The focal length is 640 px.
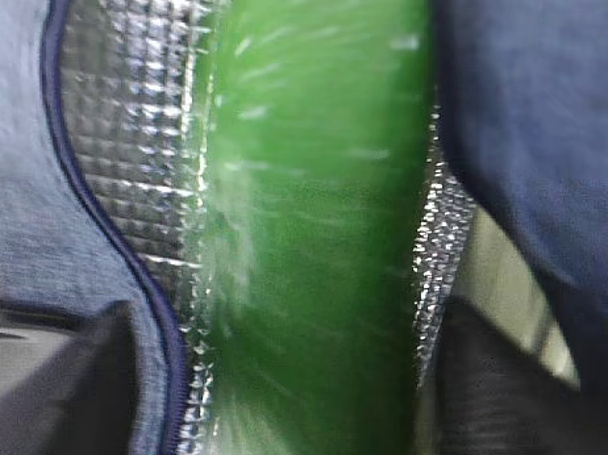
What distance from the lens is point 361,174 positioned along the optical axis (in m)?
0.097

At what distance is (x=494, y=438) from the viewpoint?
0.093 meters

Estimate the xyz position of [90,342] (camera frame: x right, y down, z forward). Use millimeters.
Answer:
(-32, 17, 98)

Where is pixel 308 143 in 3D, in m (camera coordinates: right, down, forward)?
(0.001, -0.013, 0.097)

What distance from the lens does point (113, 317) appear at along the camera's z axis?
0.106 metres

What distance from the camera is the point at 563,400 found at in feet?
0.280

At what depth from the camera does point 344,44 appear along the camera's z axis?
3.71 inches

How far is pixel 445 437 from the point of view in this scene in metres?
0.113

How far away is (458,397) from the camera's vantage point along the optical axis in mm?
106

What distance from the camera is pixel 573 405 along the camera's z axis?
84 mm

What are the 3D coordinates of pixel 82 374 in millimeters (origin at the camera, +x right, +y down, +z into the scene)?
(-31, 20, 91)

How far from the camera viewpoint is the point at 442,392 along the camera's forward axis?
0.114 metres
